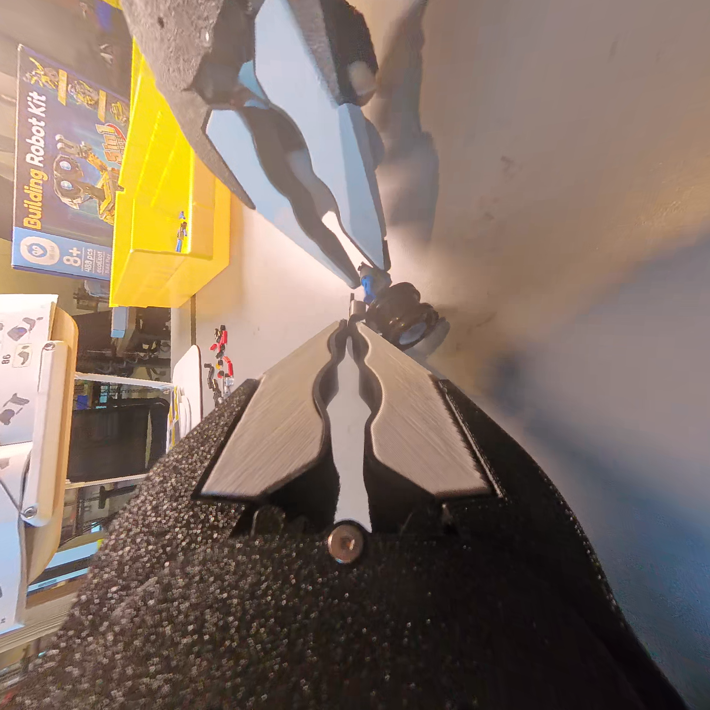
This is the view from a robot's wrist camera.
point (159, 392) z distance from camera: 374.3 centimetres
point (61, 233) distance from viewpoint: 50.0 centimetres
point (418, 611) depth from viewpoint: 4.4 centimetres
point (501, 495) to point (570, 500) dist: 7.1 centimetres
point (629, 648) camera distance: 4.4 centimetres
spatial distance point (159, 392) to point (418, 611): 446.5 centimetres
